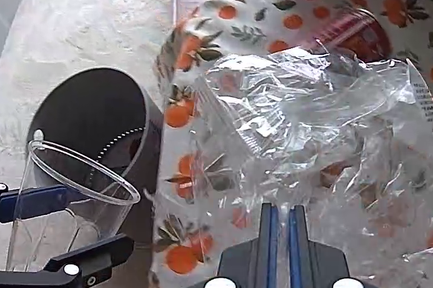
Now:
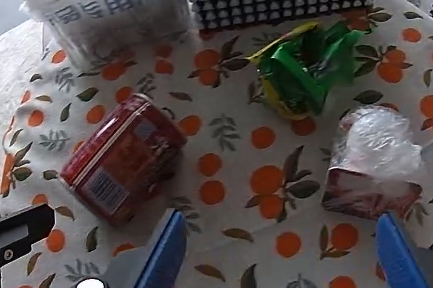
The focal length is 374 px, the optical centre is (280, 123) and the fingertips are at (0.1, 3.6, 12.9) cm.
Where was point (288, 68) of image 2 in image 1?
out of view
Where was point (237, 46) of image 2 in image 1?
[420, 2]
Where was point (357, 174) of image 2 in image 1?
out of view
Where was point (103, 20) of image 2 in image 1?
out of view
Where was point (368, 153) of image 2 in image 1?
out of view
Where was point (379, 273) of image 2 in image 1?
out of view
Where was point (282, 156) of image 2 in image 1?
out of view
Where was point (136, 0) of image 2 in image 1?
out of view
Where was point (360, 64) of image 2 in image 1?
out of view
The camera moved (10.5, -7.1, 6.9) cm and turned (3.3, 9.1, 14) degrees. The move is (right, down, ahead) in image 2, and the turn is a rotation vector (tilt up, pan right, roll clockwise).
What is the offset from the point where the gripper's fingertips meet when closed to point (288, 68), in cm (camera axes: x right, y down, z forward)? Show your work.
In image 1: out of view, so can't triangulate
Depth by eye: about 25.3 cm
Right of the camera = (x - centre x) * depth / focal length = (288 - 280) * 25.3 / 374 = 0.5 cm
Down from the camera = (y - centre y) * depth / focal length = (68 - 123) * 25.3 / 374 = -3.7 cm
Offset = (right, down, depth) - fingertips = (0.5, -3.7, 25.3) - (0.1, 3.6, 12.9) = (0.4, -7.3, 12.4) cm
Between the fingers? no
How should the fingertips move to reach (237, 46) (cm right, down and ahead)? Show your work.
In image 1: (420, 2)
Lens distortion: too large to triangulate
Depth by eye: about 36.2 cm
Right of the camera: about -4.2 cm
Down from the camera: about -7.7 cm
Offset = (right, down, depth) - fingertips = (-4.2, -7.7, 36.2) - (0.1, 3.6, 12.9) = (-4.3, -11.3, 23.3) cm
Between the fingers? no
